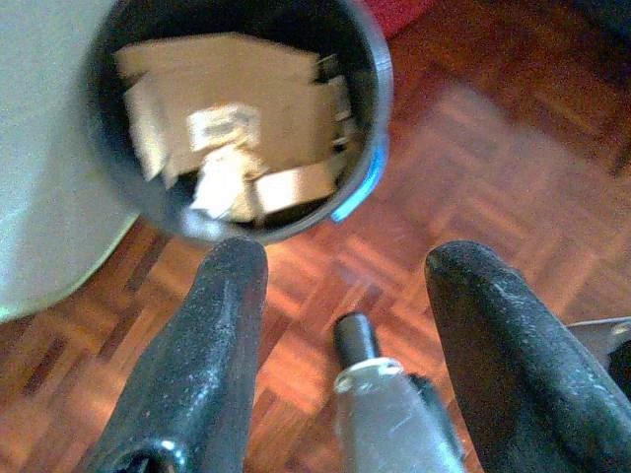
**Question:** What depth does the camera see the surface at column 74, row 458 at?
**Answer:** about 66.2 centimeters

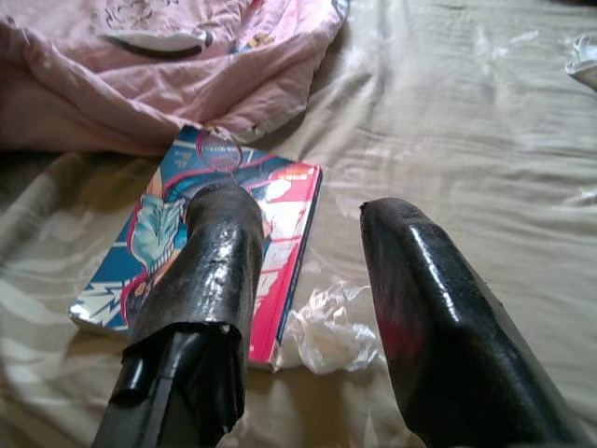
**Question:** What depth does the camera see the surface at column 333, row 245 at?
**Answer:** about 33.2 centimeters

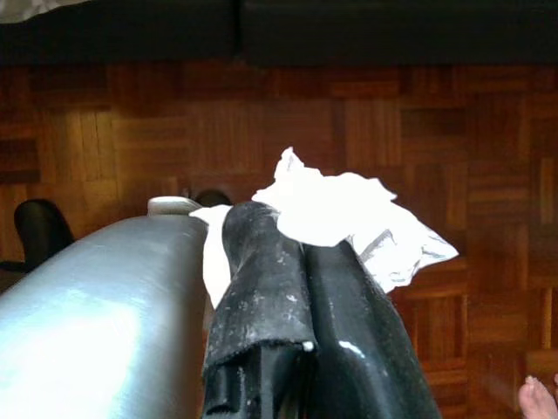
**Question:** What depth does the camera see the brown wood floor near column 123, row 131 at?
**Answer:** about 65.0 centimeters

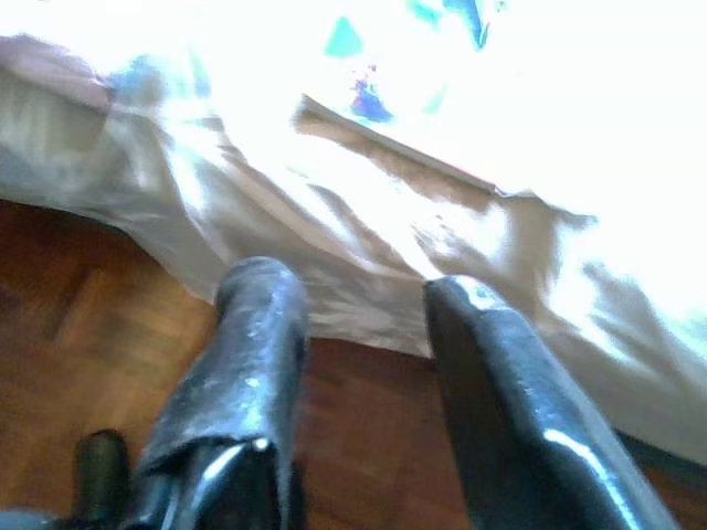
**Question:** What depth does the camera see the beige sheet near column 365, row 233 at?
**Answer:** about 31.0 centimeters

